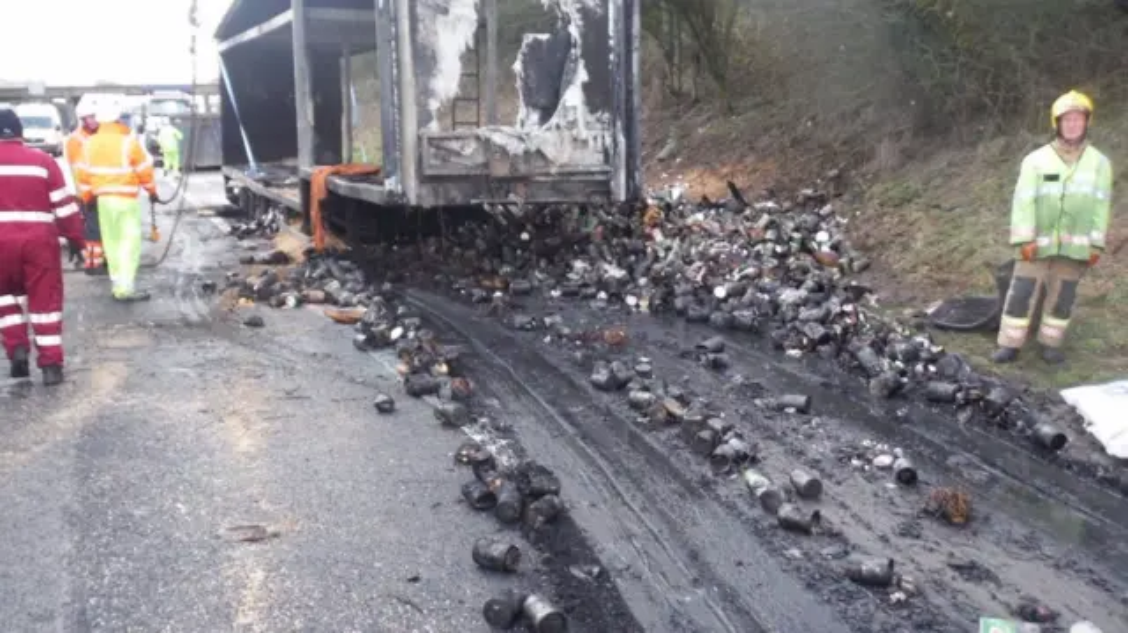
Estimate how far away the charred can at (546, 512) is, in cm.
387.3
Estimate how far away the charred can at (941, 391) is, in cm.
544.1
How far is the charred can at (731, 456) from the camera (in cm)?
450.8
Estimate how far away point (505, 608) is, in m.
3.150
